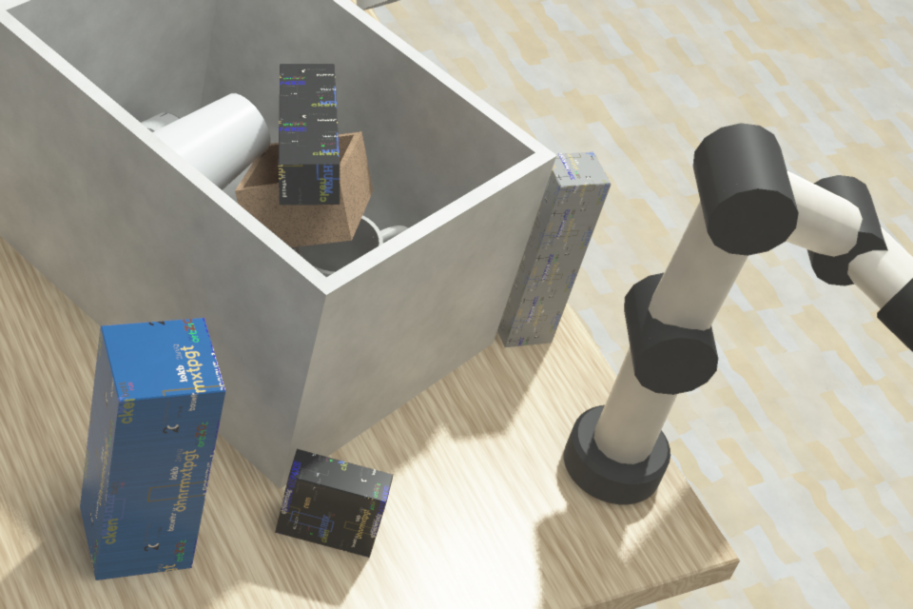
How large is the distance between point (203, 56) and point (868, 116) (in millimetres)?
2000

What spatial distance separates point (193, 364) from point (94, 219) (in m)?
0.260

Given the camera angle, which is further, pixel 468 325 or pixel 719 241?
pixel 468 325

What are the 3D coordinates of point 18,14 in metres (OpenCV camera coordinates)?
(-0.343, -0.227, 1.403)

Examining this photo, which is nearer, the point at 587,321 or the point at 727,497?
the point at 727,497

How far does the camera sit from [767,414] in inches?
108.15

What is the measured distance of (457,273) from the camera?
4.612ft

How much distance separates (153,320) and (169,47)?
0.959 ft

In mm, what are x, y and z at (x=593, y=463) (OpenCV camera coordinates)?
(111, 129, 1445)

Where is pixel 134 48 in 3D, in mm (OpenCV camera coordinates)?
(-278, -221, 1545)

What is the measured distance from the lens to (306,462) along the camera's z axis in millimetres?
1334

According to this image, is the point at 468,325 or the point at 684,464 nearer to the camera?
the point at 468,325

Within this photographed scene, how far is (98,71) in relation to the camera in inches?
60.09

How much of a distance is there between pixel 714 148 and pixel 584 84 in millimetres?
1986

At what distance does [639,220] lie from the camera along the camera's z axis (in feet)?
9.849

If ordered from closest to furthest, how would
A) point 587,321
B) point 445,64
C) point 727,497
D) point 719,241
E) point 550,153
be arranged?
point 719,241 < point 550,153 < point 727,497 < point 587,321 < point 445,64

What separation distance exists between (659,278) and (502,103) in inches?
70.81

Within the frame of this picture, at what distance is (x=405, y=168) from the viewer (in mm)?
1521

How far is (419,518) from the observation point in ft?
4.629

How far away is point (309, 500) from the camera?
1.336 metres

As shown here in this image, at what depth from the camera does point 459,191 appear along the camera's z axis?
4.881 feet

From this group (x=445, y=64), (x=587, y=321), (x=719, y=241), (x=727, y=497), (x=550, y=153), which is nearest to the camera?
(x=719, y=241)

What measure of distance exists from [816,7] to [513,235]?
2304mm
